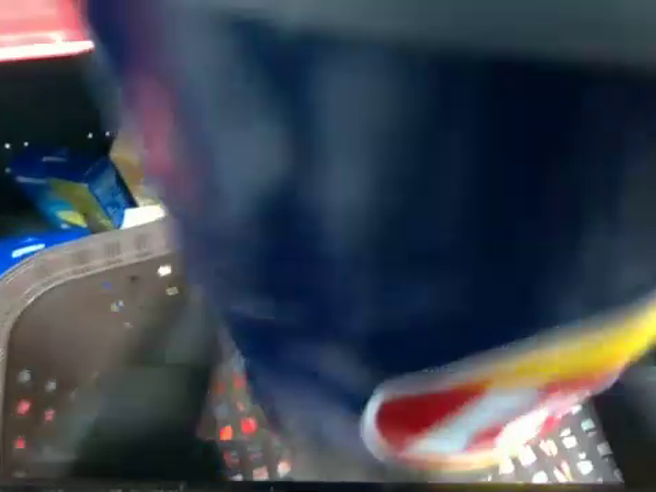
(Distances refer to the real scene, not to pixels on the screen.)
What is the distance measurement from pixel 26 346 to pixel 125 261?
1.70 inches

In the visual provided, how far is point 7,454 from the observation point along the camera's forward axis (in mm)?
141

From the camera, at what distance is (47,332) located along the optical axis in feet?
0.571

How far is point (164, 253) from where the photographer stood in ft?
0.584

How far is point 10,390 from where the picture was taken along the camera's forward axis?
151 mm

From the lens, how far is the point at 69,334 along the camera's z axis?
7.16 inches

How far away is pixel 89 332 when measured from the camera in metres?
0.188

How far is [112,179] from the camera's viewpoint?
51.5cm

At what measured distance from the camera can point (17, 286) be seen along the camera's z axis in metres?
0.170

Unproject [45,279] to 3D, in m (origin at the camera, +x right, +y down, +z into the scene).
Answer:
(-0.104, 0.012, 0.171)

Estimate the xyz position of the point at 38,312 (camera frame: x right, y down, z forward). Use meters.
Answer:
(-0.105, 0.024, 0.170)

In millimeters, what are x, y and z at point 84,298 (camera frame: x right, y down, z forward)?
(-94, 20, 178)

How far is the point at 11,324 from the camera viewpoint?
0.526ft
